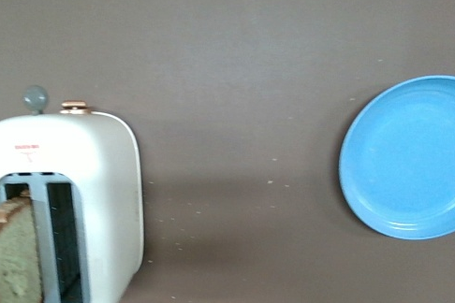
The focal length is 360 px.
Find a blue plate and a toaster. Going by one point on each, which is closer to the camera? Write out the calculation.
Blue plate: pixel (408, 150), depth ≈ 44.5 cm
Toaster: pixel (74, 157), depth ≈ 32.2 cm
Depths: 32.2 < 44.5
Closer to the camera: toaster
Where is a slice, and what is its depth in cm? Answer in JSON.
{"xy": [5, 274], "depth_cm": 29.9}
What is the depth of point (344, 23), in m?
0.425
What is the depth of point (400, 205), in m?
0.461
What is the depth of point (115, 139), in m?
0.386
